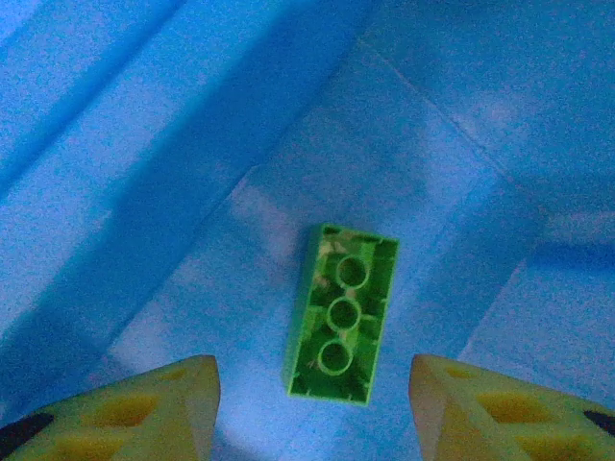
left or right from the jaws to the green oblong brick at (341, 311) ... Right
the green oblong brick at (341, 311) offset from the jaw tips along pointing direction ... 2.0 inches
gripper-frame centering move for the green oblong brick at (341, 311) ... 0.4 inches to the right, 0.8 inches down
